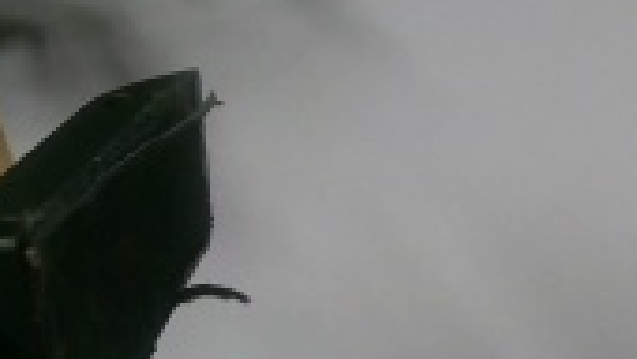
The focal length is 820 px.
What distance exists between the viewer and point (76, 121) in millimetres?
84

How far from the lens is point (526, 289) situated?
0.777 ft

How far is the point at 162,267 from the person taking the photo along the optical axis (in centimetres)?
8.5

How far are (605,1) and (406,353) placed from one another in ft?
0.555

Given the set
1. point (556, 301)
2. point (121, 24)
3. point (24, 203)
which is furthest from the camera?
point (121, 24)

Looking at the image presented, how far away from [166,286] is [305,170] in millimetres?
201

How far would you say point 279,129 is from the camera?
0.304 metres

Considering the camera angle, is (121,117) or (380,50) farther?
(380,50)

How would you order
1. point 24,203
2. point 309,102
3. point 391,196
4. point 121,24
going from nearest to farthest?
1. point 24,203
2. point 391,196
3. point 309,102
4. point 121,24

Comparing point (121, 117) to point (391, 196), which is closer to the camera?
point (121, 117)

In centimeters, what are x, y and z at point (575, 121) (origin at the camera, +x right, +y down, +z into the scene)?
(8.9, -2.0, 27.4)

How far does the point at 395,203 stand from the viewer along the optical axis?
268 mm

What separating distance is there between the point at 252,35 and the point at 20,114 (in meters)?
0.094

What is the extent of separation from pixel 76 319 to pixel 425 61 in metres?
0.253

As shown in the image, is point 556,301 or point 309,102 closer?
point 556,301

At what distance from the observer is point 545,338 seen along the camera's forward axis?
226 mm

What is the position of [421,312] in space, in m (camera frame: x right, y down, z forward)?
(0.031, 0.038, 0.240)

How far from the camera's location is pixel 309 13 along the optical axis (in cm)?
34.5

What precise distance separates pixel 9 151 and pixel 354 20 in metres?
0.141

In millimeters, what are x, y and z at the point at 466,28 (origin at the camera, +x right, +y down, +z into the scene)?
(60, -61, 319)

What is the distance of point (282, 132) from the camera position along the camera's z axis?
0.301 m

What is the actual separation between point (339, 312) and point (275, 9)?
6.14 inches

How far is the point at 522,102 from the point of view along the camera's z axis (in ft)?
0.938
